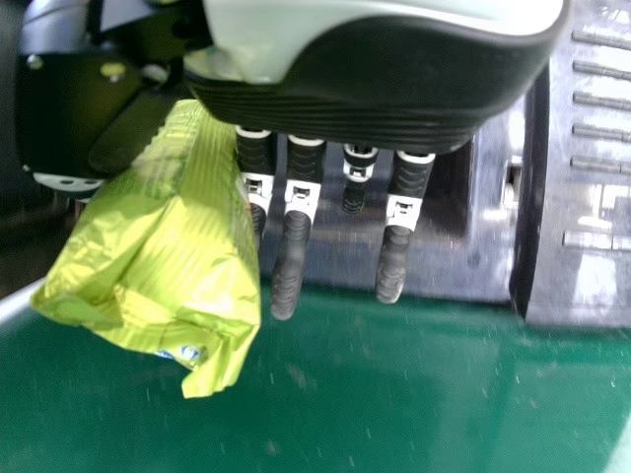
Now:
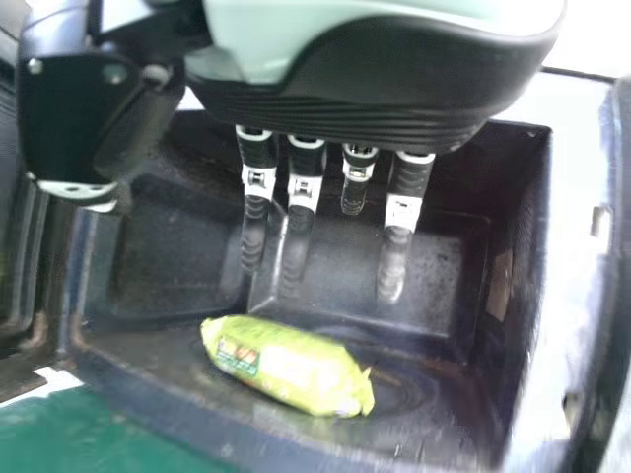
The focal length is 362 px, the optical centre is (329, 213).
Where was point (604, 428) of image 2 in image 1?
[539, 183]
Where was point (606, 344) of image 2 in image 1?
[532, 122]
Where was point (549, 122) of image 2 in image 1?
out of view
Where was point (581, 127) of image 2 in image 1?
out of view
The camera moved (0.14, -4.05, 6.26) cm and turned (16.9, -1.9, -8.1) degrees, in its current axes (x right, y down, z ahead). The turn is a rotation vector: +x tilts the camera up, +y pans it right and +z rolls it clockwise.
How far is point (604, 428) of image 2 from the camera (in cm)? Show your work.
In image 1: (539, 183)
Lens distortion: too large to triangulate
Depth by eye ≈ 10.8 cm
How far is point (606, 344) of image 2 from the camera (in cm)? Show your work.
In image 1: (532, 122)
Lens distortion: too large to triangulate
Depth by eye ≈ 12.9 cm
